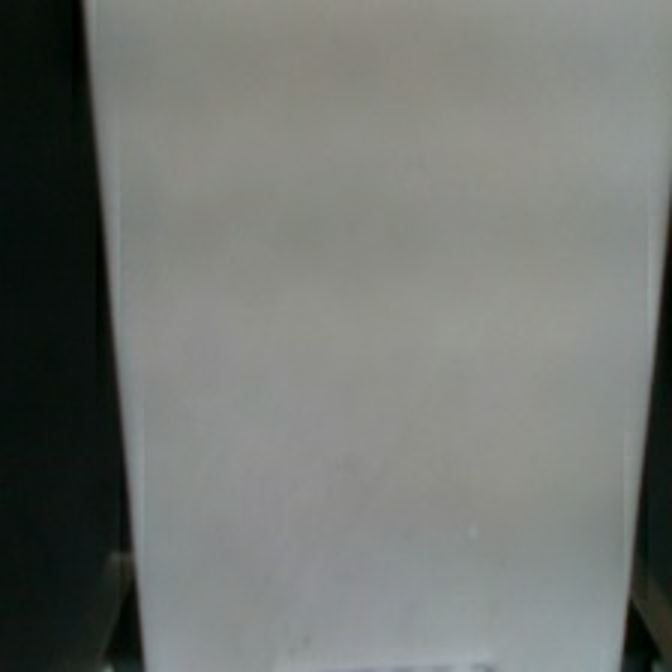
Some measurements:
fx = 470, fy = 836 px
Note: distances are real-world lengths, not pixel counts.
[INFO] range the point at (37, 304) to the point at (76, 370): 2.2 centimetres
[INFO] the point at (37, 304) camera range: 20.3 centimetres
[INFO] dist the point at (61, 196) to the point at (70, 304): 2.6 centimetres
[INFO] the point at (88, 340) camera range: 20.9 centimetres
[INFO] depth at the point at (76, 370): 21.0 centimetres
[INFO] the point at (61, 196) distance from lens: 20.0 centimetres
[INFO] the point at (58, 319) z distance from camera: 20.6 centimetres
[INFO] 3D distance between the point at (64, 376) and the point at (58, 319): 1.5 centimetres
